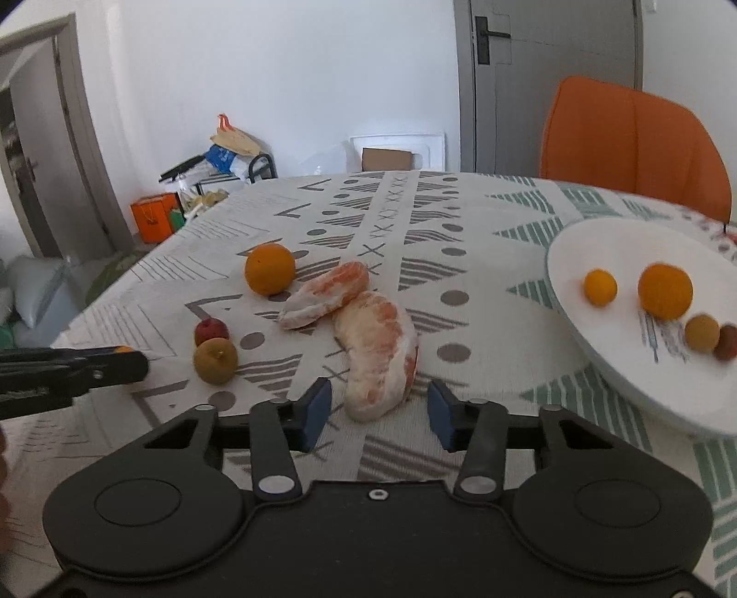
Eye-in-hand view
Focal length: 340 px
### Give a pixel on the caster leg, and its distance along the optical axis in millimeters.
No caster leg visible

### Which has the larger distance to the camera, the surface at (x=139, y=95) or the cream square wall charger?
No cream square wall charger in this image

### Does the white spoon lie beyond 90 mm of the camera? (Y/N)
Not found

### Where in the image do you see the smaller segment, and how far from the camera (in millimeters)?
(x=327, y=295), 208 mm

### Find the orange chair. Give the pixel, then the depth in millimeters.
(x=631, y=142), 508 mm

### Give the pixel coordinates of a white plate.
(x=613, y=249)

